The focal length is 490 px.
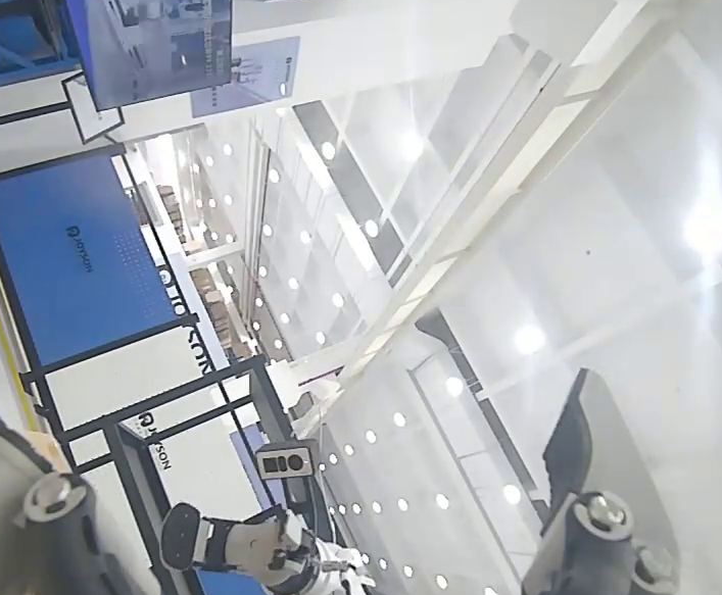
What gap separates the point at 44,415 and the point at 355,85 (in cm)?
359.2

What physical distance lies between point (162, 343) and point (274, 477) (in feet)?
9.689

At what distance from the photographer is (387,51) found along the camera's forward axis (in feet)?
14.176

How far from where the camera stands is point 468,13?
4.455 metres

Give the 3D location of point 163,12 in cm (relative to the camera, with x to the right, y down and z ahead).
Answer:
(-98.3, -142.1, 250.8)

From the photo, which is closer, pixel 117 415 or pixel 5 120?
pixel 117 415

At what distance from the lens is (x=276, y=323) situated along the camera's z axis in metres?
7.355

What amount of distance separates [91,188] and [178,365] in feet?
4.770

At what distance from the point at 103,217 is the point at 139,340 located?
940mm

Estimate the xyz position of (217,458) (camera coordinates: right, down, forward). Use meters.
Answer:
(-0.944, 1.053, 3.071)

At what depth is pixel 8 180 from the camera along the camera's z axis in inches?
131.32

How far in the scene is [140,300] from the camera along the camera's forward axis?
10.648ft

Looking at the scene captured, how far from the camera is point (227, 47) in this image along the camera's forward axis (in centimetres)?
291.7

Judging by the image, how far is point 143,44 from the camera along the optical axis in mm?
2581

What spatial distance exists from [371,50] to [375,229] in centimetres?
262.9

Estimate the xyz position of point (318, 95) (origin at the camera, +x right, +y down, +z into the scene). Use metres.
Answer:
(-0.367, -1.705, 4.315)

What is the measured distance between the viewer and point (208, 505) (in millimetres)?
2941

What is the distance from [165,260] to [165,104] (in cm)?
108.9

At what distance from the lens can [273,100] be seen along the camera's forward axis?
161.51 inches
